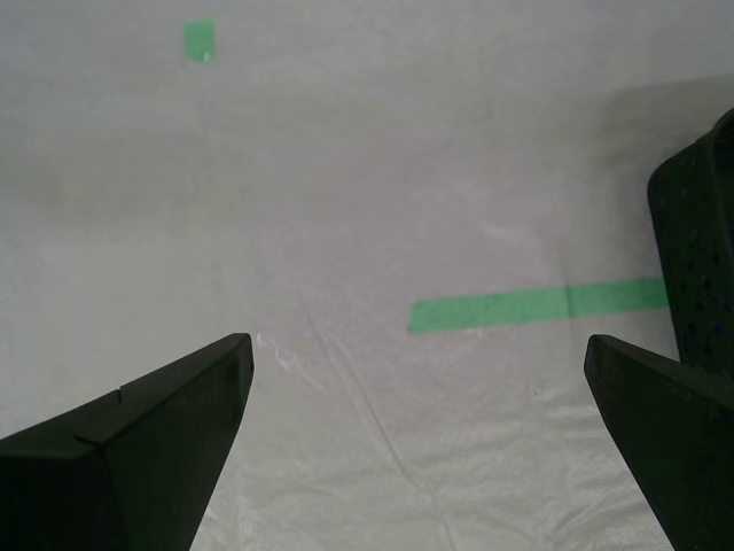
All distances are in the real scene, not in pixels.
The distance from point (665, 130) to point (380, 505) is 284 mm.
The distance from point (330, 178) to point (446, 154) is 72 mm.
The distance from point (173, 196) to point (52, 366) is 123 mm.
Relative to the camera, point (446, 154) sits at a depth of 272 mm.
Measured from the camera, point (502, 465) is 257 mm away.
